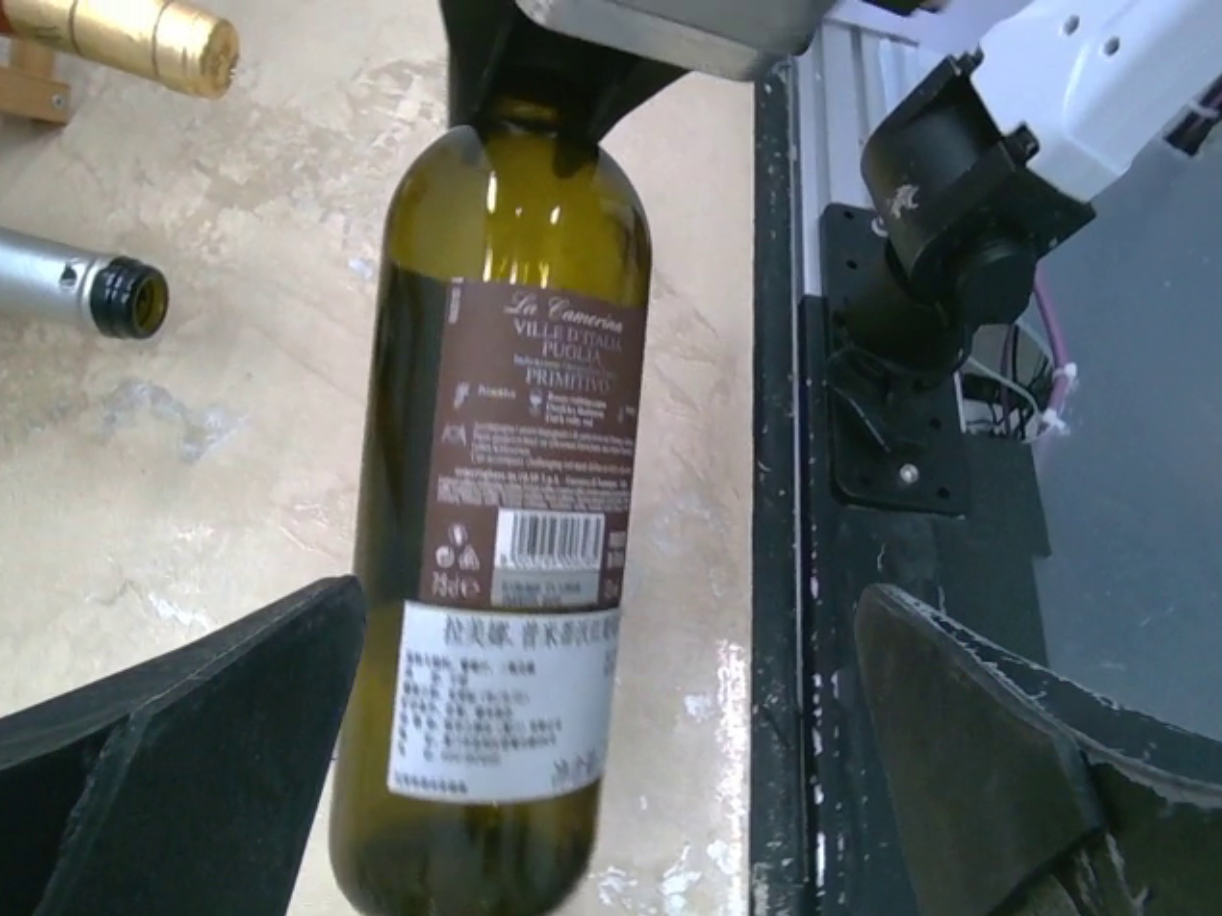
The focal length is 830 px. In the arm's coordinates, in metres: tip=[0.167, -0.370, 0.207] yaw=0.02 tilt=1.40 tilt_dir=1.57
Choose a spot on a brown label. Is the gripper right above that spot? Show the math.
Brown label: pixel (534, 433)
Spot straight below the gripper: (575, 710)
Gap right in the image ≈ -0.016 m
Gap up in the image ≈ 0.053 m
Image right, in the arm's axes = (cos(yaw), sin(yaw)) = (cos(0.02), sin(0.02)) = (1.000, 0.020)
Image up, in the arm's axes = (-sin(yaw), cos(yaw)) = (-0.020, 1.000)
Move = gap right * image right + gap up * image up = -0.016 * (1.000, 0.020) + 0.053 * (-0.020, 1.000) = (-0.017, 0.053) m
Target = tip + move = (0.167, -0.370) + (-0.017, 0.053) = (0.150, -0.317) m
Distance to move = sqrt((-0.017)^2 + 0.053^2) = 0.056 m
Lined up (within 0.02 m)? 0.056 >= 0.02, so no
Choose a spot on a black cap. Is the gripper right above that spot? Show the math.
Black cap: pixel (131, 287)
Spot straight below the gripper: (575, 710)
Gap right in the image ≈ -0.157 m
Gap up in the image ≈ 0.142 m
Image right, in the arm's axes = (cos(yaw), sin(yaw)) = (cos(0.02), sin(0.02)) = (1.000, 0.020)
Image up, in the arm's axes = (-sin(yaw), cos(yaw)) = (-0.020, 1.000)
Move = gap right * image right + gap up * image up = -0.157 * (1.000, 0.020) + 0.142 * (-0.020, 1.000) = (-0.160, 0.139) m
Target = tip + move = (0.167, -0.370) + (-0.160, 0.139) = (0.007, -0.231) m
Distance to move = sqrt((-0.160)^2 + 0.139^2) = 0.212 m
Lined up (within 0.02 m)? 0.212 >= 0.02, so no
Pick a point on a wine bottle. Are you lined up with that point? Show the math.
Wine bottle: pixel (160, 39)
Spot straight below the gripper: (575, 710)
Gap right in the image ≈ -0.151 m
Gap up in the image ≈ 0.205 m
Image right, in the arm's axes = (cos(yaw), sin(yaw)) = (cos(0.02), sin(0.02)) = (1.000, 0.020)
Image up, in the arm's axes = (-sin(yaw), cos(yaw)) = (-0.020, 1.000)
Move = gap right * image right + gap up * image up = -0.151 * (1.000, 0.020) + 0.205 * (-0.020, 1.000) = (-0.155, 0.202) m
Target = tip + move = (0.167, -0.370) + (-0.155, 0.202) = (0.012, -0.168) m
Distance to move = sqrt((-0.155)^2 + 0.202^2) = 0.255 m
Lined up (within 0.02 m)? 0.255 >= 0.02, so no
